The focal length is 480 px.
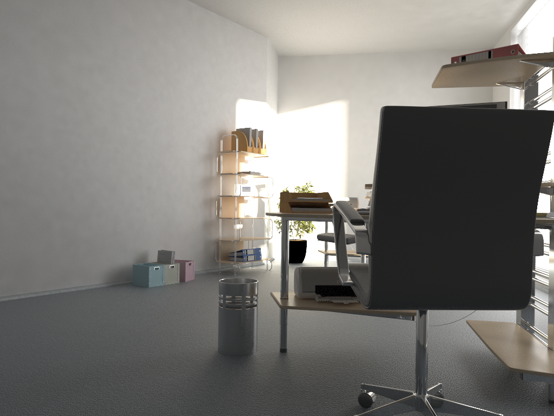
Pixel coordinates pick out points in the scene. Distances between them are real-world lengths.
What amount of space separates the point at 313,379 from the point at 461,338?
118cm

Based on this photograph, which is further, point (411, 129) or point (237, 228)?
point (237, 228)

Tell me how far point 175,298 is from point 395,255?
2.84 m

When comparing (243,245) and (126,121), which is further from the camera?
(243,245)

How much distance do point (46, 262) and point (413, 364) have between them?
3103 millimetres

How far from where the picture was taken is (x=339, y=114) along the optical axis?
696 cm

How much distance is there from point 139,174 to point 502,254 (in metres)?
3.93

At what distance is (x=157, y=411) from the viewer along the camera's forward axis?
1769 millimetres

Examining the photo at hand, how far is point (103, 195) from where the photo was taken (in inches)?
175

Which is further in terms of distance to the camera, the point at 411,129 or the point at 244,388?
the point at 244,388

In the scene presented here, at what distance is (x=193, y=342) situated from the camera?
2670 mm

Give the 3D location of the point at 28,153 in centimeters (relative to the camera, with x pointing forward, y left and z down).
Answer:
(389, 202, -44)

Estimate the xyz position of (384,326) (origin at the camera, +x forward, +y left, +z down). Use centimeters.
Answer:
(310, -70, 77)

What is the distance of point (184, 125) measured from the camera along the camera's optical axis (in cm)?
521

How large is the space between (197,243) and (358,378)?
11.5 ft

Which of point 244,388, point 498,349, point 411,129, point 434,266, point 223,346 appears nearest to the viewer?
point 411,129

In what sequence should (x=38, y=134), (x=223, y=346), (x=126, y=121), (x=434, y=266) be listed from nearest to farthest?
(x=434, y=266) → (x=223, y=346) → (x=38, y=134) → (x=126, y=121)

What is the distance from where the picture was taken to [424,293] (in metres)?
1.42

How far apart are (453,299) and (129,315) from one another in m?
2.47

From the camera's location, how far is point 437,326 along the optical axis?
3116 mm

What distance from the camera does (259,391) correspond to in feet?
6.50

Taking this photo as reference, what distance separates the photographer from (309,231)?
649cm

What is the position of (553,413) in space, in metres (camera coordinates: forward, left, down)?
(1.81, -1.04, 0.77)
